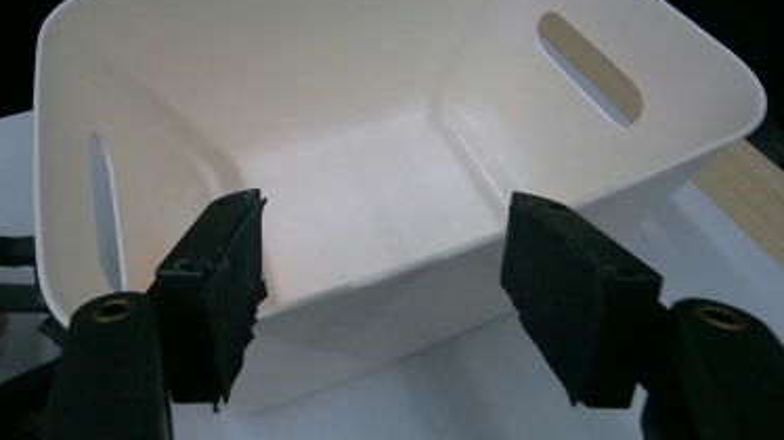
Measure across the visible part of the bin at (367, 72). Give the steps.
Real size ≈ 26.1 cm
Opposite edges: (35, 229), (744, 65)
Size in pixels = √((744 − 35)² + (229 − 65)²) = 728 px
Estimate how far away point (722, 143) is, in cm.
15.4
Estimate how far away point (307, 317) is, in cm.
13.3
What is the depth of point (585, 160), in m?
0.259
